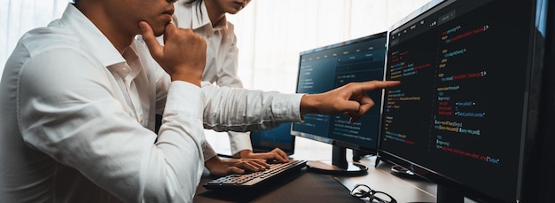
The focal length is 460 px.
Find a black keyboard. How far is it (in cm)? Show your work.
Pixel: (255, 177)
Edges: (206, 188), (305, 165)
Size in the image = sqrt((305 - 206)**2 + (188 - 165)**2) = 102 px
True size ~ 27.8 cm
Depth = focal length * true size / size in the image = 460 * 27.8 / 102 = 125.4 cm
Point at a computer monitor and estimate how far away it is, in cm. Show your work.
Pixel: (330, 78)
Edges: (335, 172), (347, 41)
Size in the image = sqrt((347 - 335)**2 + (172 - 41)**2) = 132 px
True size ~ 45.4 cm
Depth = focal length * true size / size in the image = 460 * 45.4 / 132 = 158.2 cm
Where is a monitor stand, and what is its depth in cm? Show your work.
Pixel: (338, 165)
Edges: (307, 162), (367, 167)
Size in the image = sqrt((367 - 307)**2 + (167 - 162)**2) = 60 px
True size ~ 21.5 cm
Depth = focal length * true size / size in the image = 460 * 21.5 / 60 = 164.8 cm
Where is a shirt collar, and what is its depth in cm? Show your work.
Pixel: (90, 36)
Edges: (66, 8), (116, 63)
Size in the image = sqrt((116 - 66)**2 + (63 - 8)**2) = 74 px
True size ~ 17.2 cm
Depth = focal length * true size / size in the image = 460 * 17.2 / 74 = 106.9 cm
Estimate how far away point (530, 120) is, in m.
0.756
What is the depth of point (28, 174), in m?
0.950
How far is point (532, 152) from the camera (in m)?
0.750
